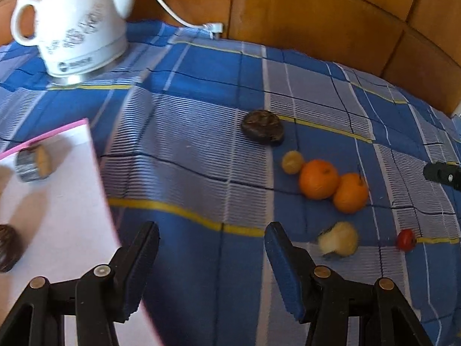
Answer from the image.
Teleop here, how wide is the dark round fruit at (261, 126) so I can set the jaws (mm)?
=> 48 mm
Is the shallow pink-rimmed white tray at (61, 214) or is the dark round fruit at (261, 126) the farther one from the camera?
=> the dark round fruit
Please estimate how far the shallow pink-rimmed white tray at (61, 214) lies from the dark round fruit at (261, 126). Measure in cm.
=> 22.0 cm
